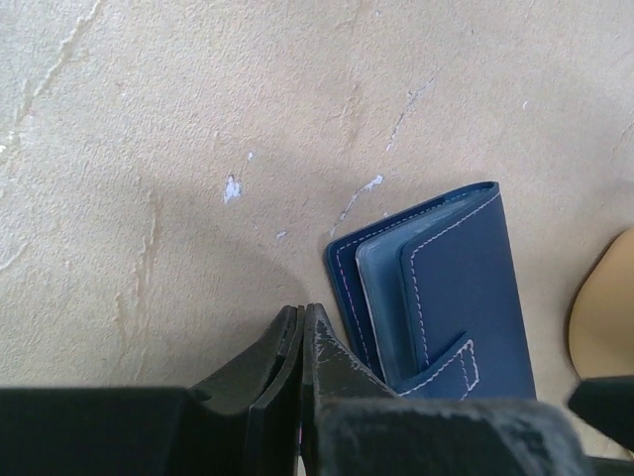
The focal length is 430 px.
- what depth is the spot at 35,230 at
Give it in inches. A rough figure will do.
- About 5 inches
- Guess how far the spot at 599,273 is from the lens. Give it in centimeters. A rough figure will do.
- About 21 centimeters
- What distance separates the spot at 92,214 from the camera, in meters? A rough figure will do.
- About 0.12 meters
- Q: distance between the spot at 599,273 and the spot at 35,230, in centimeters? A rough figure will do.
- About 24 centimeters
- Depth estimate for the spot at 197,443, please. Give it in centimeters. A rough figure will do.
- About 4 centimeters
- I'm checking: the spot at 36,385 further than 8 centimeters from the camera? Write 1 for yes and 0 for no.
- 1
